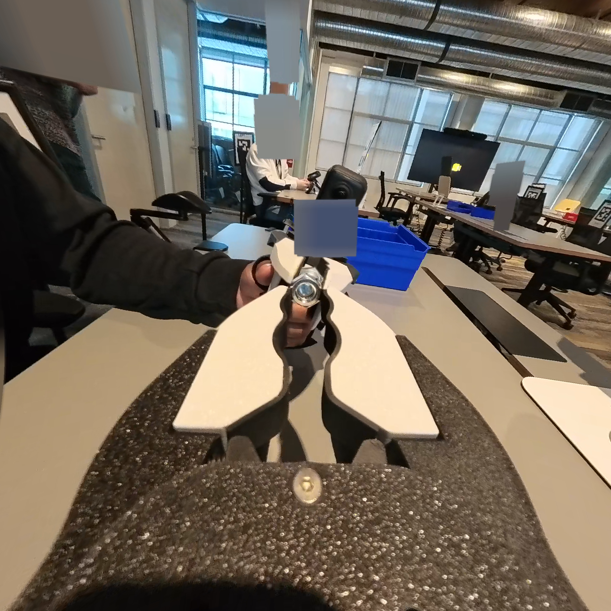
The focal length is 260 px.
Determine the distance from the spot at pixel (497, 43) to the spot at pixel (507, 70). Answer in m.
0.427 m
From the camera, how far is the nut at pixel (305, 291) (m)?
0.138 m
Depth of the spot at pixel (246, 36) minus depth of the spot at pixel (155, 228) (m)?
3.486 m
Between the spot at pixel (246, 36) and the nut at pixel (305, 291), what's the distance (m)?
5.890 m
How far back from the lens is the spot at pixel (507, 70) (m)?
4.082 m
